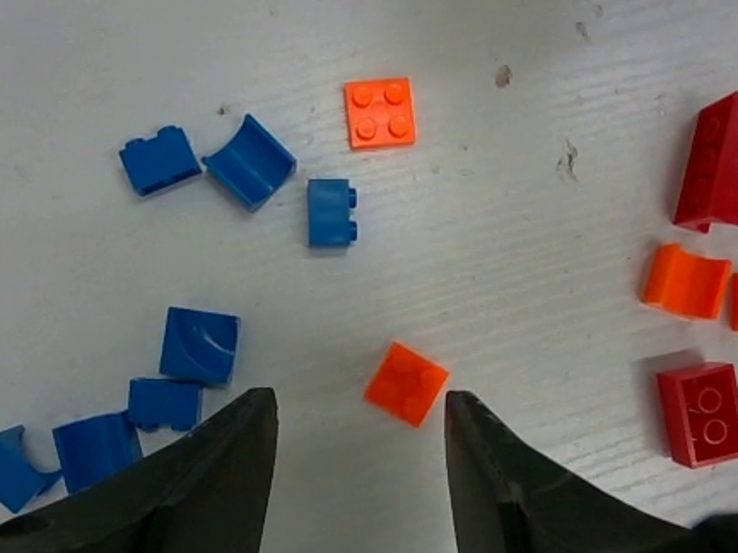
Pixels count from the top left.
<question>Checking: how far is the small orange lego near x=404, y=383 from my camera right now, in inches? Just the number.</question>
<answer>6.4</answer>
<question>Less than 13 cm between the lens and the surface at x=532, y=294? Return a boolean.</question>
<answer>false</answer>
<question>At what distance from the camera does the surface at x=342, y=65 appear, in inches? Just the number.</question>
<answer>6.7</answer>
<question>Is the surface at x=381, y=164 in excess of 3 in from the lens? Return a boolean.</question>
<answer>true</answer>
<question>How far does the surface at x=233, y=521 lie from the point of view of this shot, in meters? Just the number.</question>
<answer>0.106</answer>
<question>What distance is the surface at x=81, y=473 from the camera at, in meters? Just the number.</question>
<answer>0.152</answer>
